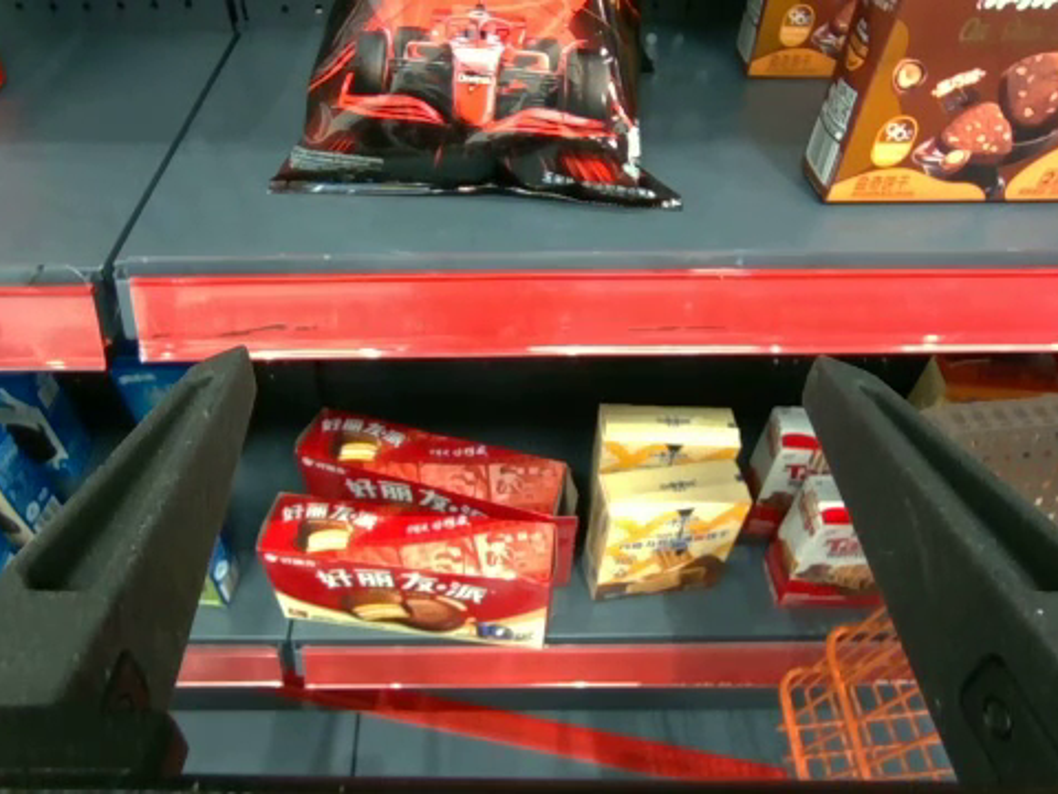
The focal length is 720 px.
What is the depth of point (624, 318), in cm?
37.3
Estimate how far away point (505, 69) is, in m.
0.34
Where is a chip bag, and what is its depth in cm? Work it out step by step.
Position in the image: (470, 95)
Opposite edges: (309, 103), (635, 103)
Size in the image = 635 - 309 = 326 px
True size ≈ 16.5 cm
Depth = focal length × true size / size in the image = 720 × 16.5 / 326 = 36.4 cm
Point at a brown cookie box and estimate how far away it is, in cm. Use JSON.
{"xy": [995, 95], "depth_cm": 35.2}
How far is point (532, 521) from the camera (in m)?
0.62
